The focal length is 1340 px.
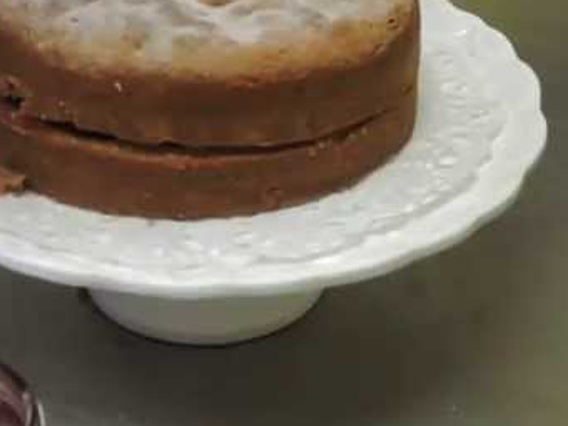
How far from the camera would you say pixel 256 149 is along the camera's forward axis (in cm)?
72

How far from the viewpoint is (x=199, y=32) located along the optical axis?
0.71 metres

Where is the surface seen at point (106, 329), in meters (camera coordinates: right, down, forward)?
(-0.10, 0.07, 0.79)

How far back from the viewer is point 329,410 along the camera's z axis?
739 millimetres

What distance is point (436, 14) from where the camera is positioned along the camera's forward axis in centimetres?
92

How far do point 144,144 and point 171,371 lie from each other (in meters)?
0.14

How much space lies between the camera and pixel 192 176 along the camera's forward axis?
707 millimetres

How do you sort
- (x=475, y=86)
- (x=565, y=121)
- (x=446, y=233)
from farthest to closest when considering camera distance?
(x=565, y=121) > (x=475, y=86) > (x=446, y=233)

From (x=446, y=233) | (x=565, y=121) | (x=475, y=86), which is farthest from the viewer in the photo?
(x=565, y=121)

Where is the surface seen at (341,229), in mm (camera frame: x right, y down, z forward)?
(30, 9, 700)

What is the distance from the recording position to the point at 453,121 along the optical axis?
0.80 meters

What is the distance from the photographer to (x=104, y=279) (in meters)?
0.64

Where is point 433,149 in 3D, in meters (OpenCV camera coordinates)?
(0.09, -0.04, 0.78)

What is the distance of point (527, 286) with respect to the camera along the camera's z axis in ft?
2.79

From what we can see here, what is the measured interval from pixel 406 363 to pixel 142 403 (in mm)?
154

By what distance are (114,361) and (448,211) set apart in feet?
0.69

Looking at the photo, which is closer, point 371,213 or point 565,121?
point 371,213

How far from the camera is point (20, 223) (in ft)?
2.26

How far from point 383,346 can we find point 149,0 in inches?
9.5

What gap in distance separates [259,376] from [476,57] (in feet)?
0.86

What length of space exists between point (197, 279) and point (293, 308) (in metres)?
0.15

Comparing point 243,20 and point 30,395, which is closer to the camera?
point 30,395

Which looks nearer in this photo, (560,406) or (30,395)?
(30,395)
